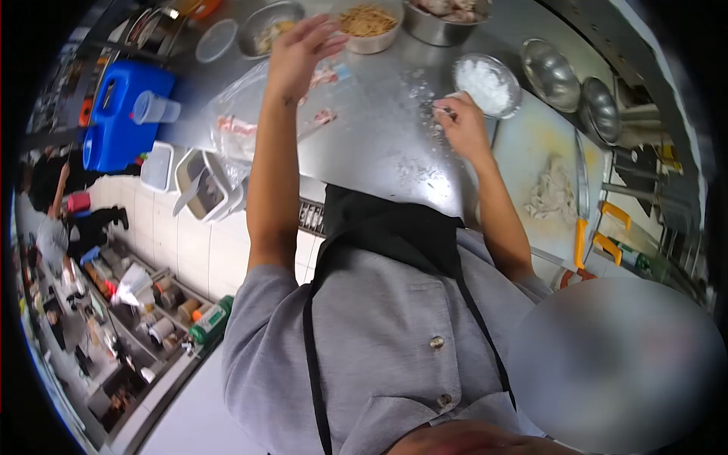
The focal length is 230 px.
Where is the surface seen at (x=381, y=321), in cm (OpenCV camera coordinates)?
(1.1, 7.8, 19.7)

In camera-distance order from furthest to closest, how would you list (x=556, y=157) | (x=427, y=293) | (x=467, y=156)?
(x=556, y=157), (x=467, y=156), (x=427, y=293)

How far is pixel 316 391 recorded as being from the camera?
0.156m

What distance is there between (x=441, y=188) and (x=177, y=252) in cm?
208.2

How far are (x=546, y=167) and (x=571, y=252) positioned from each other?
0.853 feet

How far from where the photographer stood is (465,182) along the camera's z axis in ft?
1.496

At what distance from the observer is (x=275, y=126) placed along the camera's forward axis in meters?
0.260

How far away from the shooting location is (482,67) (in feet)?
1.150

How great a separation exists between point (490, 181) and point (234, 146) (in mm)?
531

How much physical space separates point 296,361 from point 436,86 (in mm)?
530

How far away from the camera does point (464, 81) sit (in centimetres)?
36.9

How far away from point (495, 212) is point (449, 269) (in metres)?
0.172

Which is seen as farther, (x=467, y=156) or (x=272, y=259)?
(x=467, y=156)

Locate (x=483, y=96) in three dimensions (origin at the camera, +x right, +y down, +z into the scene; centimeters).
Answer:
(24.8, -29.5, 39.3)

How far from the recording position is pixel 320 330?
0.640 ft

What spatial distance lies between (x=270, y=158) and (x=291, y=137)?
43 millimetres

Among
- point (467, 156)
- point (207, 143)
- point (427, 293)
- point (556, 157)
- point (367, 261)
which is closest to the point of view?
point (427, 293)

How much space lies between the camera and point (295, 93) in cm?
25.5

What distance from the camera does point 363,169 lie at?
0.463 m

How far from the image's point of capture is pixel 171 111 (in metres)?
0.423

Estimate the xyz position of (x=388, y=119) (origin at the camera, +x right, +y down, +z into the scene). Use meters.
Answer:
(0.041, -0.231, 0.430)

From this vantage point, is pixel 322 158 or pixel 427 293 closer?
pixel 427 293
